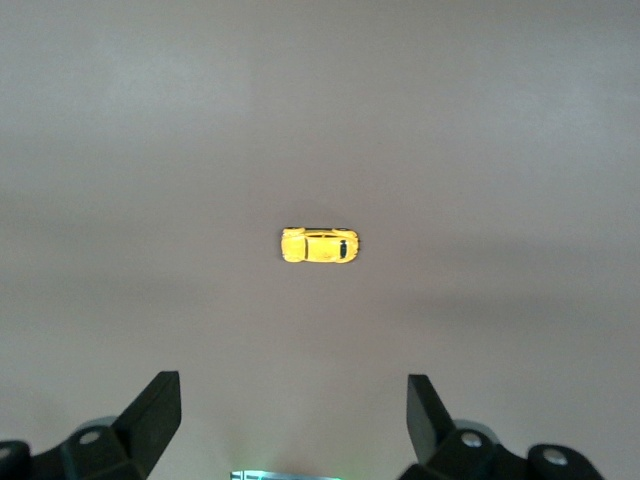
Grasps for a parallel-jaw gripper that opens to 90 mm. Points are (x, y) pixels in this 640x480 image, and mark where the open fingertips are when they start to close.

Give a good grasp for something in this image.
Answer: [[320, 222], [320, 264]]

